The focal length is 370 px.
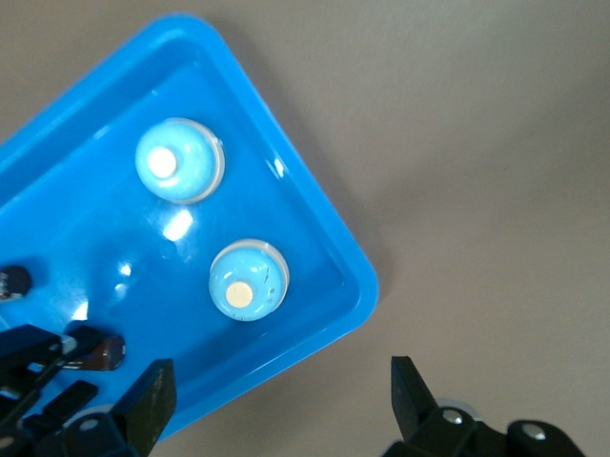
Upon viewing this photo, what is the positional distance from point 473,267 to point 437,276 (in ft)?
0.099

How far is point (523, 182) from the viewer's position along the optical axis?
287mm

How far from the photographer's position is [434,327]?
314 millimetres

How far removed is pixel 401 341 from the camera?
0.318 metres

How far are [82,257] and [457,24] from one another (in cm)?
35.7

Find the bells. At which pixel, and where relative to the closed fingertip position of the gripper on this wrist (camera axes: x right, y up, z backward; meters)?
(249, 281), offset (-0.032, 0.022, -0.111)

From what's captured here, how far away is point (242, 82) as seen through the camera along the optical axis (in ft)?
0.842

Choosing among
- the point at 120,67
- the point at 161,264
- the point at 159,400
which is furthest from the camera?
the point at 161,264

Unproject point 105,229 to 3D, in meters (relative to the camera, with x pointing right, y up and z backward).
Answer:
(-0.172, 0.000, -0.313)

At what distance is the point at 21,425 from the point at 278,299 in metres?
0.213

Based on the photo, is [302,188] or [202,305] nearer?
[302,188]

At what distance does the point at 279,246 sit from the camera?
30.7 centimetres

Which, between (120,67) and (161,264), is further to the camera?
(161,264)

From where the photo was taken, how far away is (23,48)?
0.293 meters

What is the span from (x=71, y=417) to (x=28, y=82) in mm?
280

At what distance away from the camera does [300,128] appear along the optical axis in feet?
0.954

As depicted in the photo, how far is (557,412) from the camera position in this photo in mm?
321

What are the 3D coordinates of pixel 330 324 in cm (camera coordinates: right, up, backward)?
(1.8, -7.4, -29.1)
